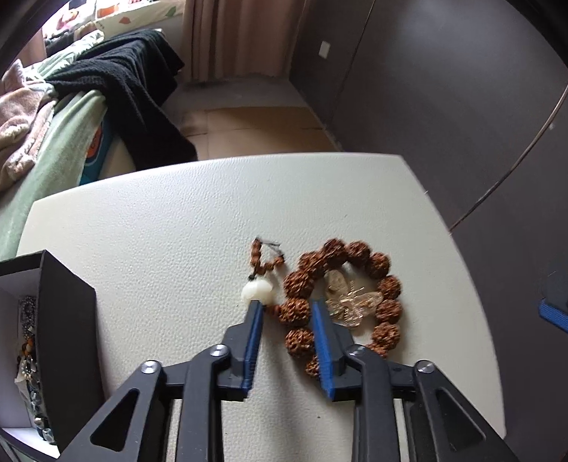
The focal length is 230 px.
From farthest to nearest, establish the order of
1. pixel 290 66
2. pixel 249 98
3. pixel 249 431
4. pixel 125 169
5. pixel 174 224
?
pixel 290 66 > pixel 249 98 > pixel 125 169 > pixel 174 224 > pixel 249 431

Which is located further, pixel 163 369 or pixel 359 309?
pixel 359 309

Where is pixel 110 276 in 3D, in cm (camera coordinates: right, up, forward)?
(-11.9, -2.9, 12.3)

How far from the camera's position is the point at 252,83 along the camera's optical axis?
1246 mm

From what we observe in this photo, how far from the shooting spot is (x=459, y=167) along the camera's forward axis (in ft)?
1.43

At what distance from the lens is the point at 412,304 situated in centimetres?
14.8

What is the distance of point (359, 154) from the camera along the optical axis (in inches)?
9.03

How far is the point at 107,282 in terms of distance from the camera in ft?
0.40

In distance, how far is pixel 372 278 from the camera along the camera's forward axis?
0.491 ft

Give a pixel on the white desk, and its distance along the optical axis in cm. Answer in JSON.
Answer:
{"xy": [165, 227], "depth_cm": 15.1}

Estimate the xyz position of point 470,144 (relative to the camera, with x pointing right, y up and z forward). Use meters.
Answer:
(0.444, 0.218, 0.389)

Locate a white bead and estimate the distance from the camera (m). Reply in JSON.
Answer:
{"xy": [257, 289], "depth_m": 0.129}

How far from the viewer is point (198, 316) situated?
0.405ft

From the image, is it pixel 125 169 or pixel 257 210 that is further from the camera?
pixel 125 169

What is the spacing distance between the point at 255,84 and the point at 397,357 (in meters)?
1.53

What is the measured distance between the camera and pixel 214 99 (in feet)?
3.55

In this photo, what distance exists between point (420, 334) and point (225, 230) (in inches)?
6.38

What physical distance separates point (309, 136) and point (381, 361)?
1.05 meters

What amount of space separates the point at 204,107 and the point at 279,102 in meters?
0.40

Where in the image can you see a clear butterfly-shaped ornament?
(353, 303)

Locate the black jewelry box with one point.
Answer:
(65,324)
